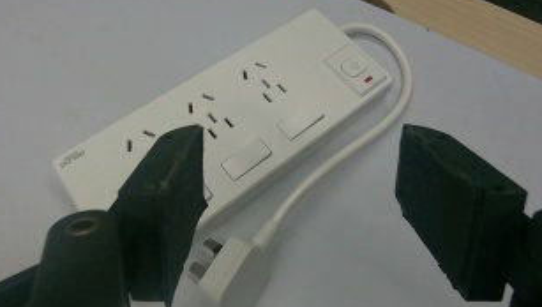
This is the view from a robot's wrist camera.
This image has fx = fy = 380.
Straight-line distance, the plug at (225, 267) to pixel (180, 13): 0.213 m.
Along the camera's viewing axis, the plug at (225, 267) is 0.195 m out.
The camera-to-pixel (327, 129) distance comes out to 0.243 m.
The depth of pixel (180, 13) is 0.309 m.
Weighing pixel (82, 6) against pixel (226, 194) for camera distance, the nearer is pixel (226, 194).
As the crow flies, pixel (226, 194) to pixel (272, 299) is 0.065 m.
